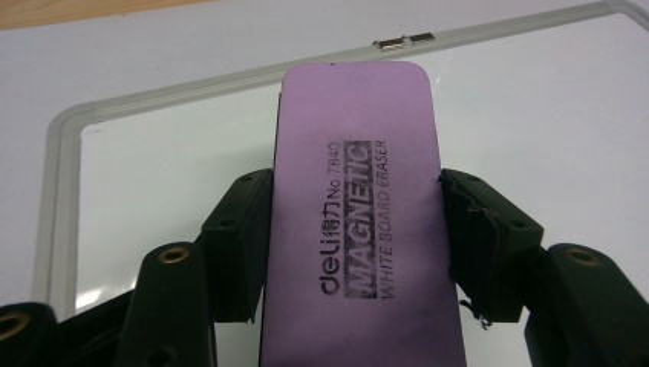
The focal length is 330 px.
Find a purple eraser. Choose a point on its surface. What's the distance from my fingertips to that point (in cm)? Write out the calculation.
Where the fingertips would meet: at (352, 205), depth ≈ 11.4 cm
Purple eraser: at (362, 303), depth ≈ 7.7 cm
Ahead = object depth - fingertip depth = 7.7 - 11.4 = -3.7 cm
Right of the fingertips ≈ -0.1 cm
Down from the fingertips ≈ 2.1 cm
Distance = √(ahead² + right² + down²) = √((-3.7)² + (-0.1)² + 2.1²) = 4.3 cm
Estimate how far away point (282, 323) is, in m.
0.076
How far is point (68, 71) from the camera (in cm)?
23.3
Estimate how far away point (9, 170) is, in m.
0.188
